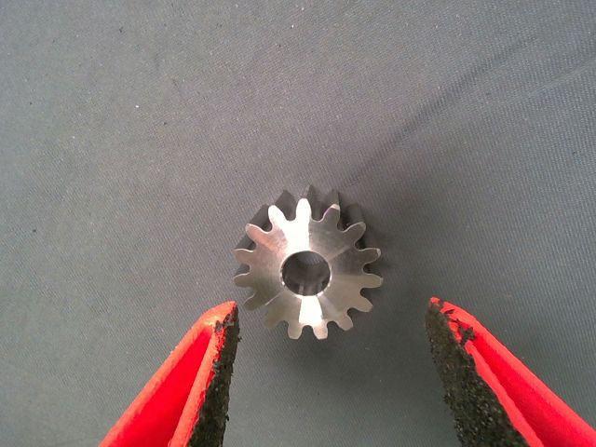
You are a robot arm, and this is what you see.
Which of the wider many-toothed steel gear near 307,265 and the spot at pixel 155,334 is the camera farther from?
The spot at pixel 155,334.
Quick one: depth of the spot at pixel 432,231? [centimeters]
Estimated at 14.5cm.
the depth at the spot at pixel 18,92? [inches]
About 5.7in from the camera.
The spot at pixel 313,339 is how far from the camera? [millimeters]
Close to 160mm.
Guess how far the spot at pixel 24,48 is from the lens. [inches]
I'd say 5.6in.
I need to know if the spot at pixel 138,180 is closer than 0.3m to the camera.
Yes.
